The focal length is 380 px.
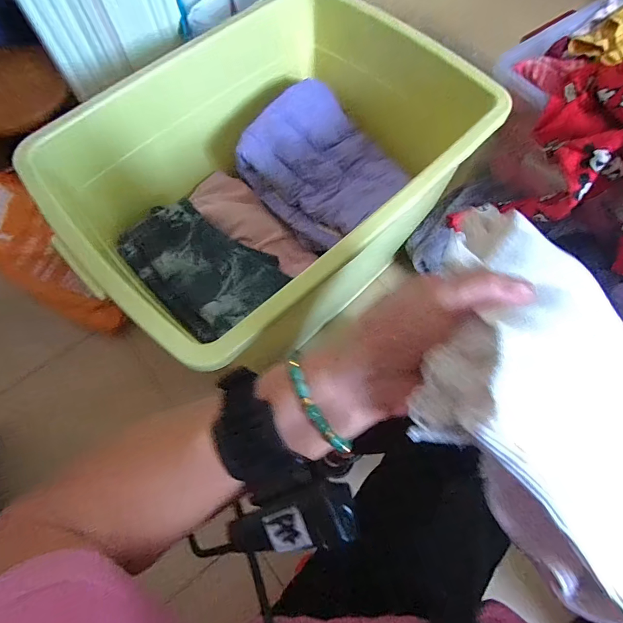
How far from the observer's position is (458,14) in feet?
4.611

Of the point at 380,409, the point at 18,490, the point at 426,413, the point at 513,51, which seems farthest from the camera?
the point at 18,490

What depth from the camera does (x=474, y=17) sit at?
1.390 metres

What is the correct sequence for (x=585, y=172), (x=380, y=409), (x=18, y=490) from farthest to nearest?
(x=18, y=490), (x=585, y=172), (x=380, y=409)

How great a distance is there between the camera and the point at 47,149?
20.31 inches

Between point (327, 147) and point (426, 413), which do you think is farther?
point (327, 147)

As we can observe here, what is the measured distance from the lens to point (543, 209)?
0.629 m

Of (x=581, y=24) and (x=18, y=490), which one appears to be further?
(x=18, y=490)

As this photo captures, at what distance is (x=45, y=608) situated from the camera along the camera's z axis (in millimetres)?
154

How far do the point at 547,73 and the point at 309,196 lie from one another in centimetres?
42.5

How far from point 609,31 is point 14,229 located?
101.3 cm

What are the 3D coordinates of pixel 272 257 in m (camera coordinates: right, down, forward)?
(-0.071, -0.098, 0.684)

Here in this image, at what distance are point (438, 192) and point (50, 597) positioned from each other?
70.1cm

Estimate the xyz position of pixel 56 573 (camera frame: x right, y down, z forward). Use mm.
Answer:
(-111, 114, 165)

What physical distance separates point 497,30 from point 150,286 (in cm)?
155.1

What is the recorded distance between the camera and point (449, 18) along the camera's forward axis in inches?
56.09

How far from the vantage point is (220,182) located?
0.747 metres

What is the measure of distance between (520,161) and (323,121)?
0.354m

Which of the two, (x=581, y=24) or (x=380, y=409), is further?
(x=581, y=24)

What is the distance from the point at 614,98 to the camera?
0.516 metres

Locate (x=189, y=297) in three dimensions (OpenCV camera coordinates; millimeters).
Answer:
(-197, -22, 612)

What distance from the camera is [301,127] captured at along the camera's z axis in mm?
675

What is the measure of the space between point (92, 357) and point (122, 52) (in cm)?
105.1
